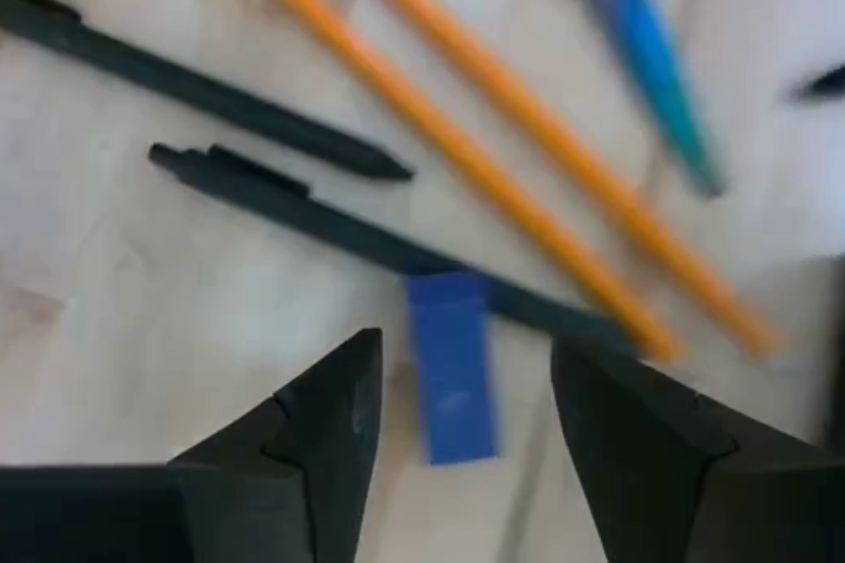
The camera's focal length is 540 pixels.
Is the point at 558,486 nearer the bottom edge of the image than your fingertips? Yes.
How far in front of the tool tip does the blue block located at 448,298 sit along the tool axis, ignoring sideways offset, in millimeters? Depth-wise, along the approach, the blue block located at 448,298 lies in front of the fingers by 29 mm.
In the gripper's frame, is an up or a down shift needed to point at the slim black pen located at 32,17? For pointing at the slim black pen located at 32,17, the required vertical shift in the gripper frame is up.
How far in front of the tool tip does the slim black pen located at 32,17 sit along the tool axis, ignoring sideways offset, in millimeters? Depth-wise, along the approach, the slim black pen located at 32,17 lies in front of the fingers by 62 mm.
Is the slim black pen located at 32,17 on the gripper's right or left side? In this image, the slim black pen located at 32,17 sits on the gripper's left.
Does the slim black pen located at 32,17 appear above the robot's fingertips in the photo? Yes.
